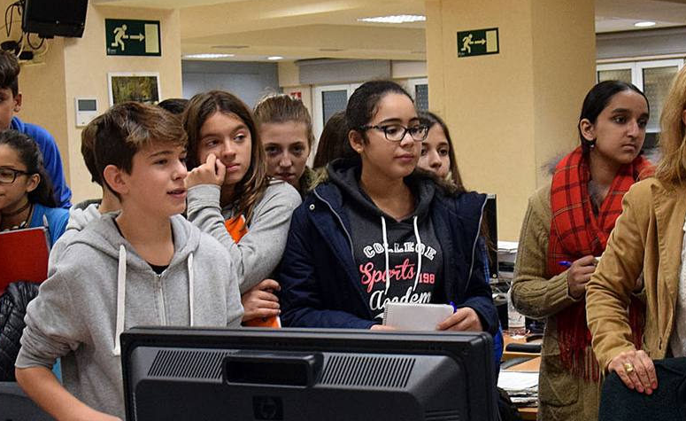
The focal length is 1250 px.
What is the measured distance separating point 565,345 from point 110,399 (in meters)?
1.45

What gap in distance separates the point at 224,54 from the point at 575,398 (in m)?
12.3

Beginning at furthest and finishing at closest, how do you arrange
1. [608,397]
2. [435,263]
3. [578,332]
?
1. [578,332]
2. [435,263]
3. [608,397]

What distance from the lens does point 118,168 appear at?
7.85 ft

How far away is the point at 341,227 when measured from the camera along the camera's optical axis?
9.34ft

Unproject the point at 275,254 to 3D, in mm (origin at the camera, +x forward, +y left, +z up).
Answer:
(2885, 156, -102)

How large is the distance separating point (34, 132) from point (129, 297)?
2.33 meters

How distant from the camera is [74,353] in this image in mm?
2436

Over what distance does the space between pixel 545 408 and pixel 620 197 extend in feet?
1.97

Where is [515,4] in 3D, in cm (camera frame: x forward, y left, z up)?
(897, -122, 146)

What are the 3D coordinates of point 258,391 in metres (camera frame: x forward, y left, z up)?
(1.43, 0.10, -0.21)

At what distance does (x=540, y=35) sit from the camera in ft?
29.6

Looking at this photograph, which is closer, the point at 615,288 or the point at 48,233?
the point at 615,288

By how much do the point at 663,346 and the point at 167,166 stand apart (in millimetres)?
1133

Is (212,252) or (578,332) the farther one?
(578,332)

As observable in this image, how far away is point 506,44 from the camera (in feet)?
29.6

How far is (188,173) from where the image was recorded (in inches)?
107

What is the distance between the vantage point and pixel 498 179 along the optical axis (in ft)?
30.1

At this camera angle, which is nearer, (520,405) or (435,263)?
(435,263)

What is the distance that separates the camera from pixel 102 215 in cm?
244

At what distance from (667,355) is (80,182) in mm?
4392

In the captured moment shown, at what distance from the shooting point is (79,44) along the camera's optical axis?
643 cm

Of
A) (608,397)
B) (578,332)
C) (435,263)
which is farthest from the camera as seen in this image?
(578,332)
